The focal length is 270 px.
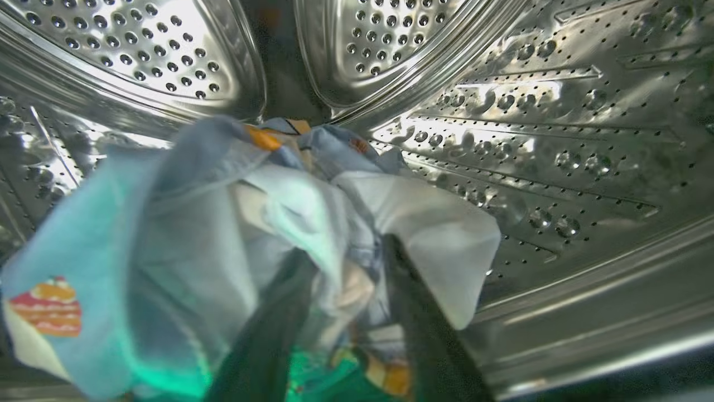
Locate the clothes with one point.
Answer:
(184, 223)

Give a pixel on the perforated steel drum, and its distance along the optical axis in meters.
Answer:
(558, 140), 0.186 meters

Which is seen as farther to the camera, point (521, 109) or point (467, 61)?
point (467, 61)

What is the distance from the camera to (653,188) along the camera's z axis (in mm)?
142

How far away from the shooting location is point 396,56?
27.8 centimetres

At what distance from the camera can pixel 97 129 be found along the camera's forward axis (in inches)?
9.18

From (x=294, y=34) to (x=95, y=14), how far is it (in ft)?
0.517

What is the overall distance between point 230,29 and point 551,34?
0.851 feet

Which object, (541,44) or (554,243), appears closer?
(554,243)

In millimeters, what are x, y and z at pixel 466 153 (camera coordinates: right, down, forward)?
(94, -33, 231)

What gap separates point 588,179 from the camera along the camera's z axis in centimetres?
16.7

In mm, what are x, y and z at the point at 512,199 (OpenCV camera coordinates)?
(114, 5, 196)

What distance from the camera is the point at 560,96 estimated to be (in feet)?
0.629

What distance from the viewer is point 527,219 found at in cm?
18.5

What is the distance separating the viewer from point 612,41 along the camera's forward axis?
0.555 feet

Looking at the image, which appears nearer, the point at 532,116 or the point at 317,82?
the point at 532,116

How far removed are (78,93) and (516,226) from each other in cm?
37.6

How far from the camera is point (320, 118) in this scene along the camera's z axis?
313 mm

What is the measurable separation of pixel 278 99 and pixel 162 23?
0.114 meters
